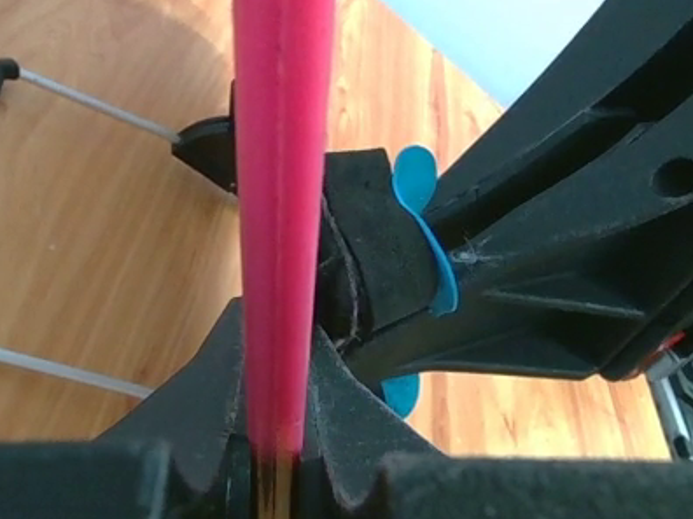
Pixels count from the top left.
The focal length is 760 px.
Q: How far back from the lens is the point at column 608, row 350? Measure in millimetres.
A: That's 196 mm.
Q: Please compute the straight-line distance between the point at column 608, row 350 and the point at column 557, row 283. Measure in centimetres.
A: Roughly 2.8 cm in a straight line.
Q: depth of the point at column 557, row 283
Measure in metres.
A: Maybe 0.181 m.
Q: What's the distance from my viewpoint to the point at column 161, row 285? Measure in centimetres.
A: Maybe 34.4 cm.
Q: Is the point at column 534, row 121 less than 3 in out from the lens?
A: no
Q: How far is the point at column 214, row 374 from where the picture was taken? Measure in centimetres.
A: About 10.1 cm from the camera.
